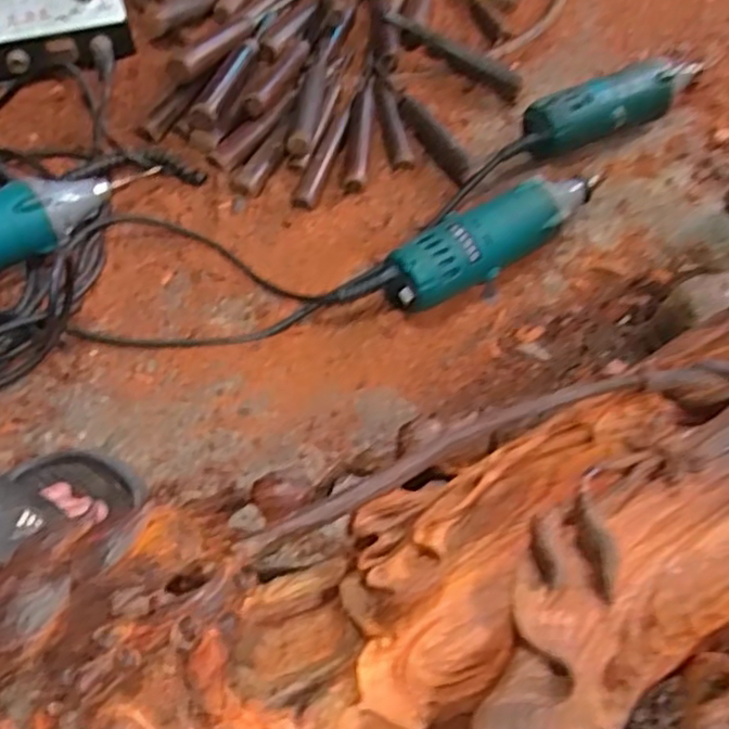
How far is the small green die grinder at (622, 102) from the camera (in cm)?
65.9
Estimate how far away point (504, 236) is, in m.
0.530
